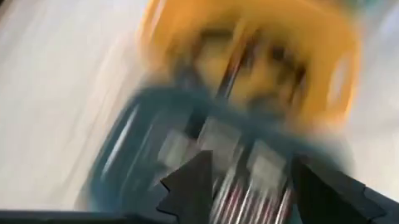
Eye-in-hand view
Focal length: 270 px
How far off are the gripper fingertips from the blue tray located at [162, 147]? 106 mm
